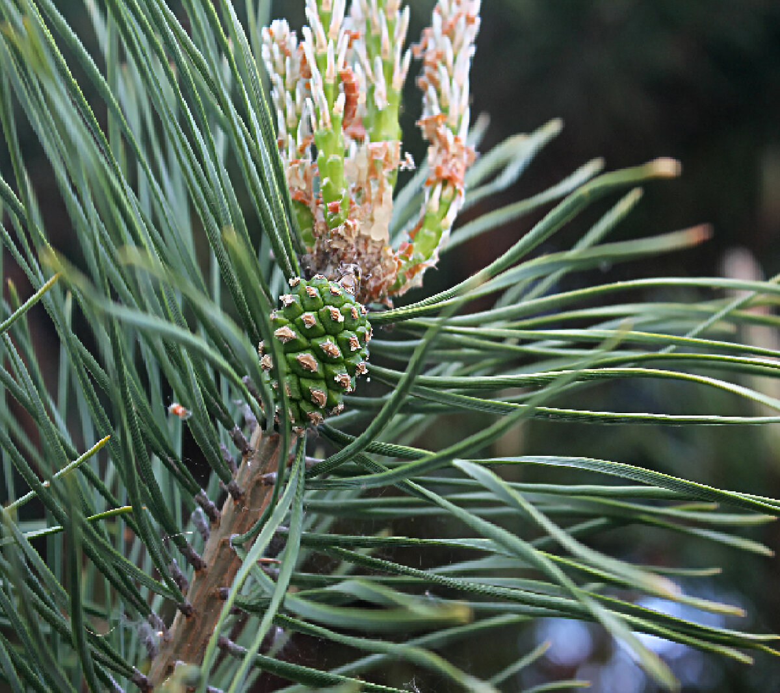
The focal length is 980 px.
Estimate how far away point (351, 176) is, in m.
0.196
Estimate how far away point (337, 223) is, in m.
0.192
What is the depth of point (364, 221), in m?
0.196
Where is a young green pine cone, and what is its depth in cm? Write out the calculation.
Position in the image: (317, 346)
Edge pixels: (311, 423), (324, 277)
Apparent size = sqrt((324 - 311)^2 + (423 - 277)^2) = 147 px
Real size ≈ 2.6 cm
Distance = focal length * real size / apparent size = 980 * 2.6 / 147 = 17.3 cm
